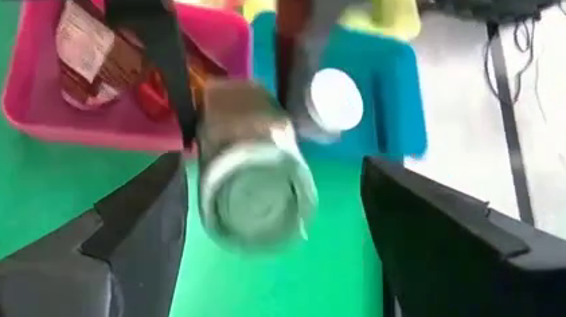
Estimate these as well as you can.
**Is the teal tray seen at (402,108) less than 170mm from where the fingers end? True or false?**
false

**What advance is still needed to bring the fingertips level with the white-capped jar seen at (336,100)?**
225mm

**Tell me the sideways offset of the white-capped jar seen at (336,100) relative to the end effector.**
65mm right

